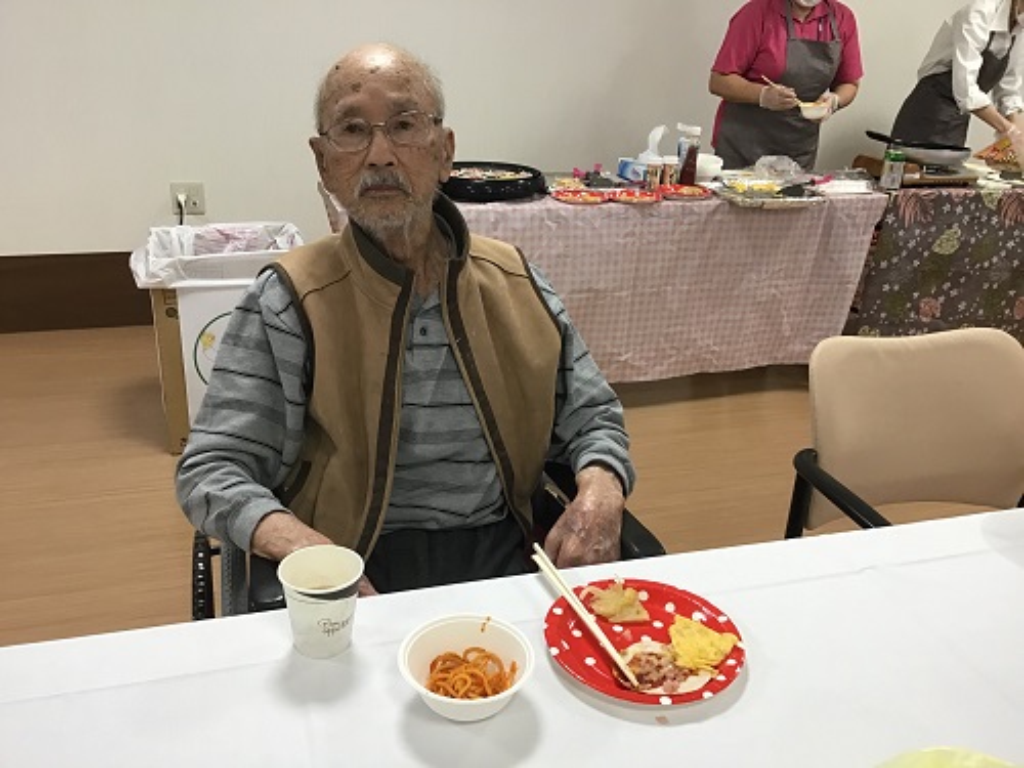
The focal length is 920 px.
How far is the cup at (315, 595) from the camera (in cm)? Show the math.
Edges: (320, 545), (320, 658)
Real size ≈ 10.1 cm
Apparent size = 658 - 545 = 113 px
Depth = focal length × real size / apparent size = 920 × 10.1 / 113 = 82.2 cm
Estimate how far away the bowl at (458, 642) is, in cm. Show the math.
Edges: (397, 667), (534, 667)
Real size ≈ 11.4 cm
Apparent size = 534 - 397 = 137 px
Depth = focal length × real size / apparent size = 920 × 11.4 / 137 = 76.6 cm
